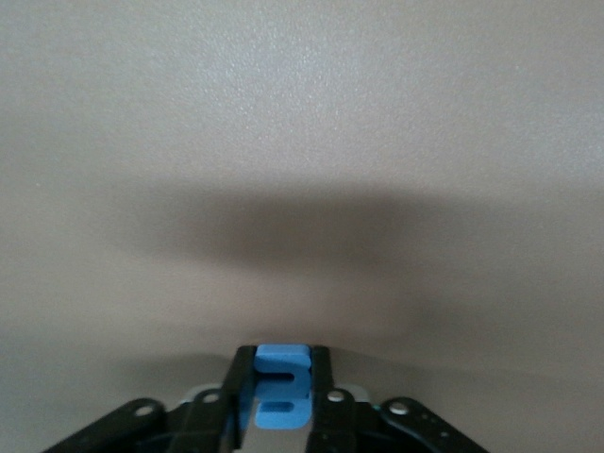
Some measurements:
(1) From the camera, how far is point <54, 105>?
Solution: 13.4 cm
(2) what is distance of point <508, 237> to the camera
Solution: 14.4 cm
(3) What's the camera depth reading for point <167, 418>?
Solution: 11.3 cm
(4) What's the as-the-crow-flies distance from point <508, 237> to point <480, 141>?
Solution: 4.0 cm
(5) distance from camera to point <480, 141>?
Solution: 13.6 cm
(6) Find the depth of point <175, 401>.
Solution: 16.1 cm
